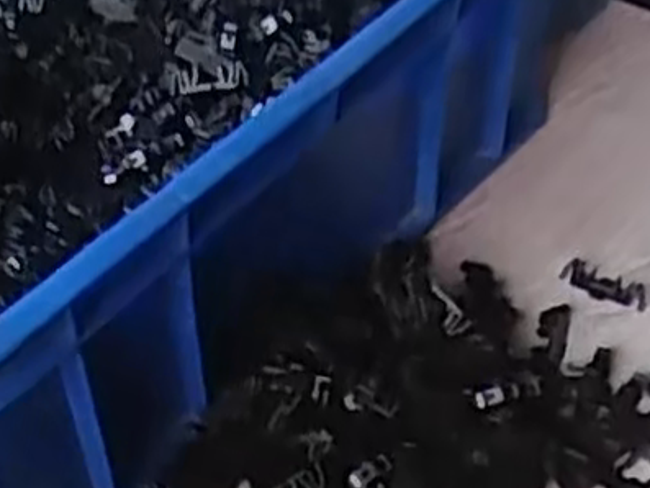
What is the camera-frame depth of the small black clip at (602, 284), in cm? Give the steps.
Edges: (562, 268), (646, 303)
True size parallel to the image plane ≈ 3.7 cm
Size in the image = √((646 - 562)² + (303 - 268)²) = 91 px
Focal length ≈ 1160 px
Distance = focal length · true size / size in the image = 1160 · 3.7 / 91 = 47.2 cm
